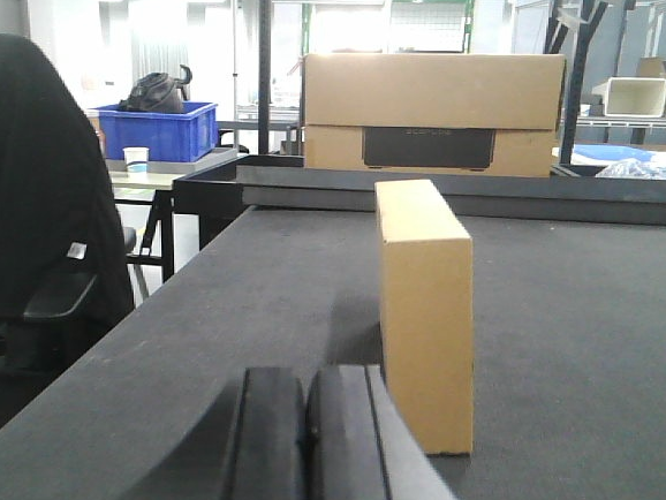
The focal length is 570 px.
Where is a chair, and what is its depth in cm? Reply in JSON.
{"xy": [21, 197], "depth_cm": 108.6}
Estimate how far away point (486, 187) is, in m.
1.059
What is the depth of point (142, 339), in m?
0.563
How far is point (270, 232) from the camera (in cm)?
97.1
